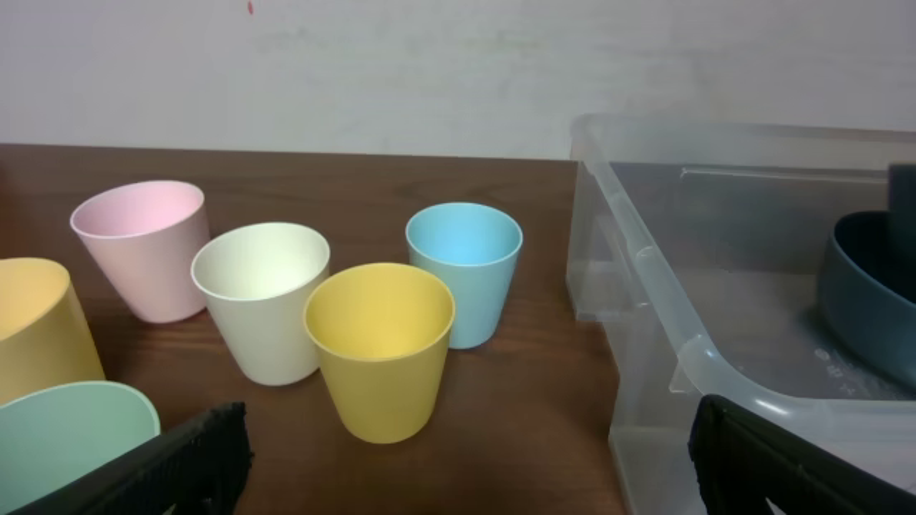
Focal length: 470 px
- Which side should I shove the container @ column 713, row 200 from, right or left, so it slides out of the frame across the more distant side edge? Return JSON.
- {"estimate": "right"}
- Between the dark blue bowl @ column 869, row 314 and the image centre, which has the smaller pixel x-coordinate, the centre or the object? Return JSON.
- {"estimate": "the centre"}
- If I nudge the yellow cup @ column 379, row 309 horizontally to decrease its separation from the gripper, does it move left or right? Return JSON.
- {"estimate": "right"}
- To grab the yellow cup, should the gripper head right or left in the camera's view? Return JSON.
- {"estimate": "left"}
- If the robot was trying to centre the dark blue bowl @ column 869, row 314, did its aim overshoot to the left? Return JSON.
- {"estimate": "yes"}
